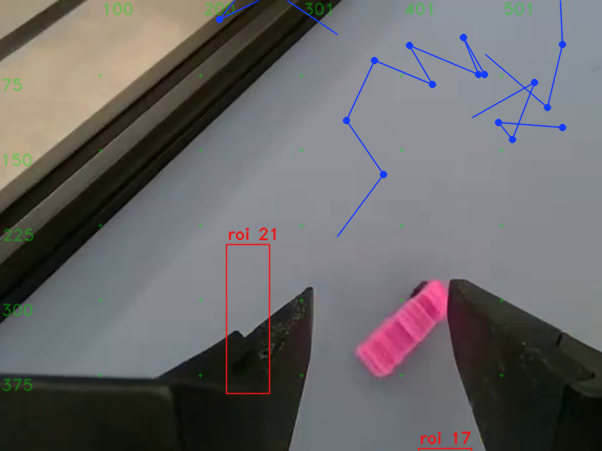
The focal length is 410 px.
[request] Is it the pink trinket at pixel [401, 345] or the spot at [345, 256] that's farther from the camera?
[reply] When the pink trinket at pixel [401, 345] and the spot at [345, 256] are compared by camera distance, the farther is the spot at [345, 256].
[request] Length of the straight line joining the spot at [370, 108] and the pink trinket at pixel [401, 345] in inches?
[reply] The distance separating the spot at [370, 108] and the pink trinket at pixel [401, 345] is roughly 3.8 inches.
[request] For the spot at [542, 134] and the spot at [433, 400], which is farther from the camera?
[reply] Of the two, the spot at [542, 134] and the spot at [433, 400], the farther is the spot at [542, 134].
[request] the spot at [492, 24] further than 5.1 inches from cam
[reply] yep
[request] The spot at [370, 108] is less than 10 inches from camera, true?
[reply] yep
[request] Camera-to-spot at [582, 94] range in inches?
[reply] In camera coordinates, the spot at [582, 94] has a depth of 6.6 inches.
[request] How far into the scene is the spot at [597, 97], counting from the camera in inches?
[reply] The spot at [597, 97] sits 6.5 inches from the camera.
